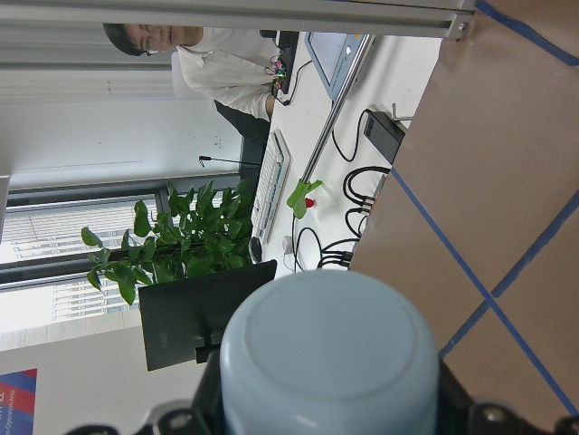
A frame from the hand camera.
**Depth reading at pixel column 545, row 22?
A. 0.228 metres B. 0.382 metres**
B

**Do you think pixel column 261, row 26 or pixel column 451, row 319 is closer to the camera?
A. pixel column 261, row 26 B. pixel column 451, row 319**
A

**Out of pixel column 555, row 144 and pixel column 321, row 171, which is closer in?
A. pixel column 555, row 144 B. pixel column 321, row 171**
A

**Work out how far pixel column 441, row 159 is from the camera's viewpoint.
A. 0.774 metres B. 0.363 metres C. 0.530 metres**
C

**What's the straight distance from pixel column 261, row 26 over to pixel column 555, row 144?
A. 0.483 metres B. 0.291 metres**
B

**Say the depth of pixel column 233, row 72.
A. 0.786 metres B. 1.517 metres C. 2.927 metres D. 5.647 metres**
B

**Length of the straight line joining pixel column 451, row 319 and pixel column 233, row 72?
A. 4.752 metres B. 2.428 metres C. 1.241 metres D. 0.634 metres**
C

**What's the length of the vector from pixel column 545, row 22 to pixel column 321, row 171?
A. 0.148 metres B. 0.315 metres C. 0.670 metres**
C

